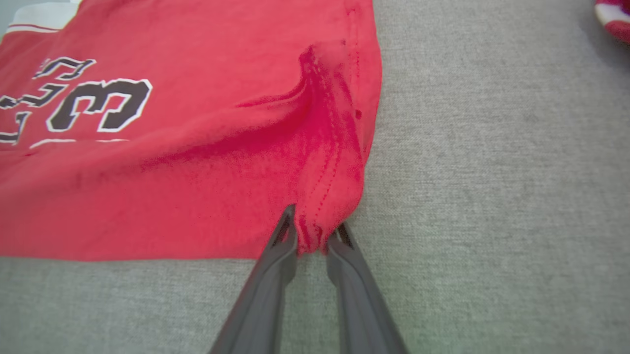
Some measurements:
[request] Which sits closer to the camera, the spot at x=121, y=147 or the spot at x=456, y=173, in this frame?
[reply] the spot at x=456, y=173
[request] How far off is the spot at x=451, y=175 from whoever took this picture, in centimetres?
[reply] 10.4 cm
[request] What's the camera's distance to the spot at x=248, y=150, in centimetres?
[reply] 11.7 cm
